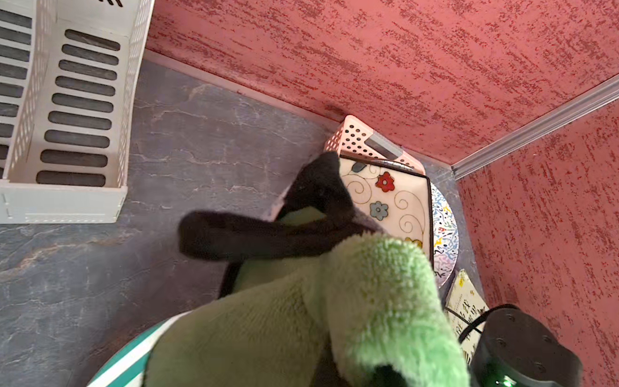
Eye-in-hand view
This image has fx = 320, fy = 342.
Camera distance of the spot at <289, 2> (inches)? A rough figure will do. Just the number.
17
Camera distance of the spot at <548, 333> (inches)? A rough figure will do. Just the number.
9
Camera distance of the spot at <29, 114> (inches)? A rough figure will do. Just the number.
15
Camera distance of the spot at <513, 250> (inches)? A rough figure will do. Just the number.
29
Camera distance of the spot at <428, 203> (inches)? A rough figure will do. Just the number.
23
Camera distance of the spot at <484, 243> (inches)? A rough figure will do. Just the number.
32
